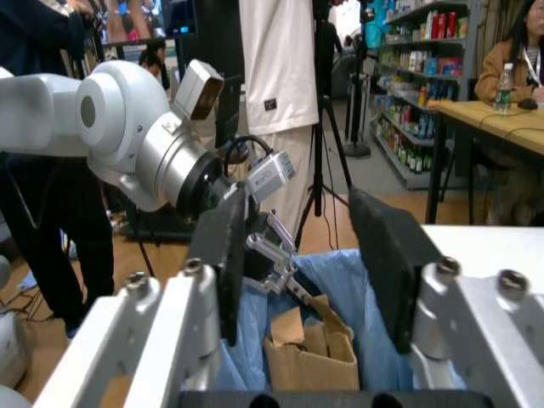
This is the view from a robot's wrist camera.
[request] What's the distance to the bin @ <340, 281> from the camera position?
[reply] 30 centimeters
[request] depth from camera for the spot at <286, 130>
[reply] 101 centimeters
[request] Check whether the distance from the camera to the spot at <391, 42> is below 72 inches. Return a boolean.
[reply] False
